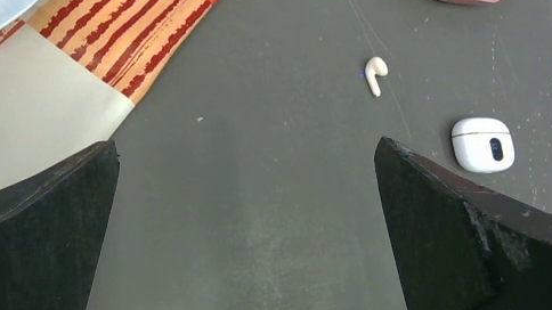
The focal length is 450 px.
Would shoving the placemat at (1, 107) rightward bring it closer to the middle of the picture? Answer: yes
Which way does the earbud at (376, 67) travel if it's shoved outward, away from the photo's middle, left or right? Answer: right
